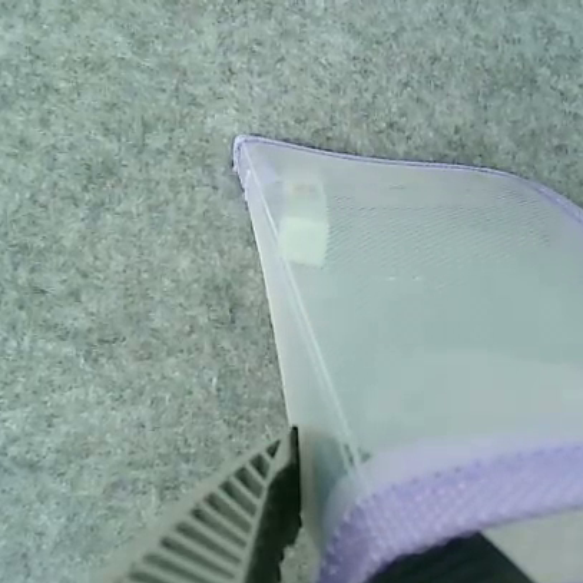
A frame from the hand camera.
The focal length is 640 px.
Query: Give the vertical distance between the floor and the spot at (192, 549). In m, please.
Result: 0.18
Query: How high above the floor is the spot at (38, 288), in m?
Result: 0.00
